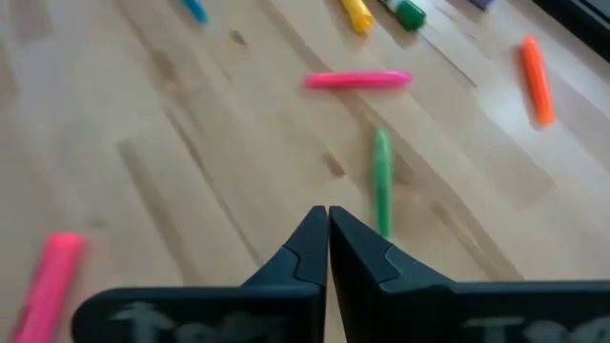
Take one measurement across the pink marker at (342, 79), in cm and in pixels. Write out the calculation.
Actual size ≈ 9.0 cm
Opposite edges: (304, 80), (411, 78)
Size in the image = √((411 - 304)² + (80 - 78)²) = 107 px
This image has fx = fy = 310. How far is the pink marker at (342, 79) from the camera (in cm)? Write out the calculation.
Depth = focal length · actual size / size in the image = 310 · 9.0 / 107 = 26.1 cm
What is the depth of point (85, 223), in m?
0.209
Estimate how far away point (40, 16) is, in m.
0.271
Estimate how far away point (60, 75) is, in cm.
25.0
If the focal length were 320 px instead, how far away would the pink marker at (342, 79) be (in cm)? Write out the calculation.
Depth = focal length · actual size / size in the image = 320 · 9.0 / 107 = 26.9 cm
